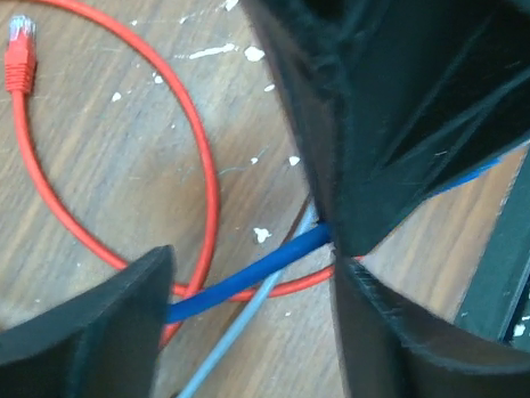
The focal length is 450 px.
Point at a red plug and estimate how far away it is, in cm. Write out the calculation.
Position in the image: (22, 42)
Endpoints: (5, 54), (35, 54)
Size in the image = 35 − 5 = 30 px
Physical size ≈ 1.5 cm
Distance from the camera = focal length × physical size / size in the image = 450 × 1.5 / 30 = 22.5 cm
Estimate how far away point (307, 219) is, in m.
0.251
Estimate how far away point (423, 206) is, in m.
0.269
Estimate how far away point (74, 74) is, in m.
0.253
